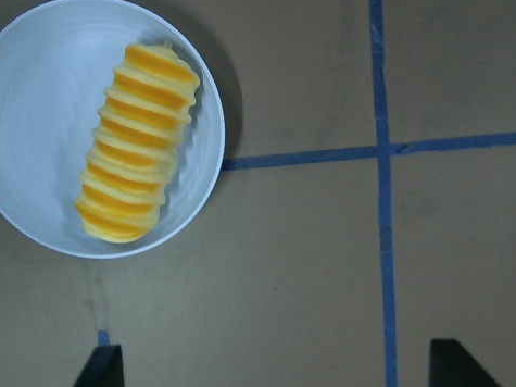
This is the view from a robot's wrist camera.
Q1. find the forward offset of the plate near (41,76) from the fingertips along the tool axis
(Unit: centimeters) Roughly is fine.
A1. About 25 centimeters.

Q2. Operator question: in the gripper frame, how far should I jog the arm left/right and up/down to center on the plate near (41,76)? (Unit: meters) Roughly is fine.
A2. Left 0.17 meters / up 0.11 meters.

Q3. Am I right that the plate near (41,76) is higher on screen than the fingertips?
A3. Yes.

